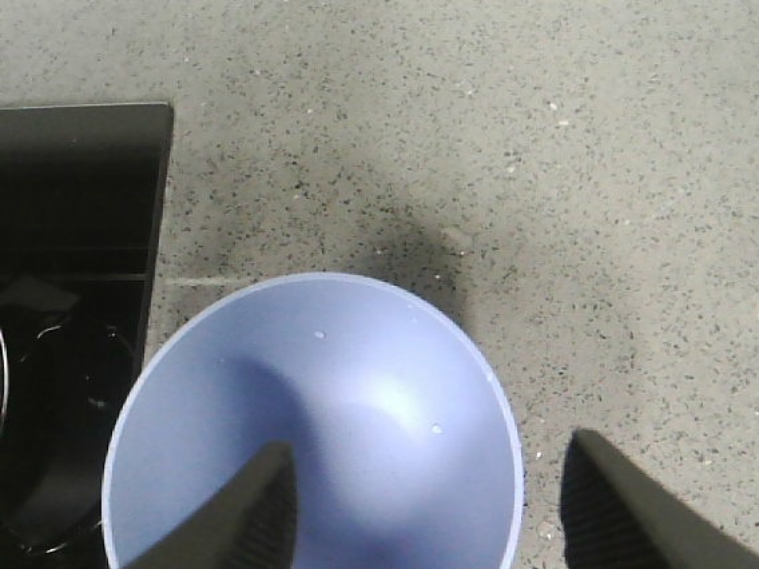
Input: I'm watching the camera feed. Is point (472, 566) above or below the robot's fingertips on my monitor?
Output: below
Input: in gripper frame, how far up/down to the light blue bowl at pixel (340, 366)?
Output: down by 6.0 cm
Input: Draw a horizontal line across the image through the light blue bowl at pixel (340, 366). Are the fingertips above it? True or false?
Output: false
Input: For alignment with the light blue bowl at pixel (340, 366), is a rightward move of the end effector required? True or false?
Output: false
